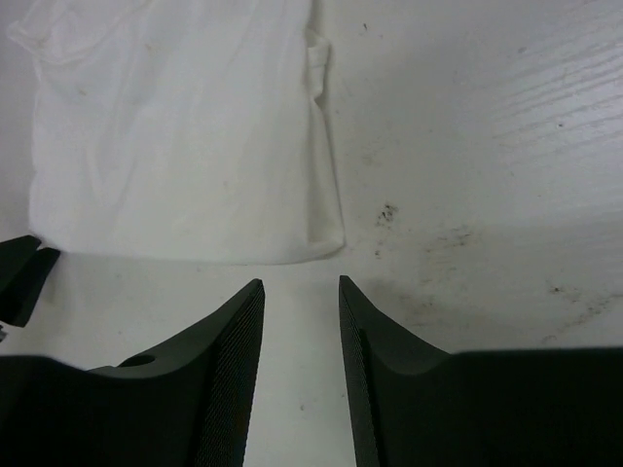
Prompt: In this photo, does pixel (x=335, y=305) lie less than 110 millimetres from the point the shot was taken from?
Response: Nope

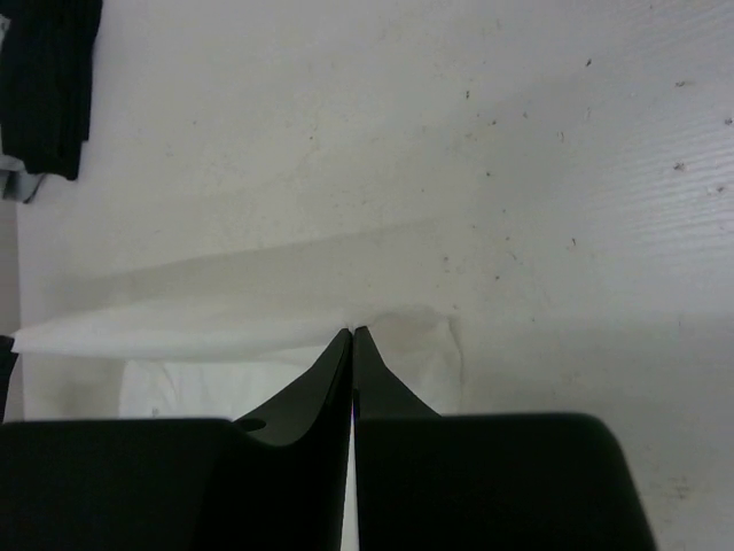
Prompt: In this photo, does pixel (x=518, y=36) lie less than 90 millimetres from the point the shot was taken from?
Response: Nope

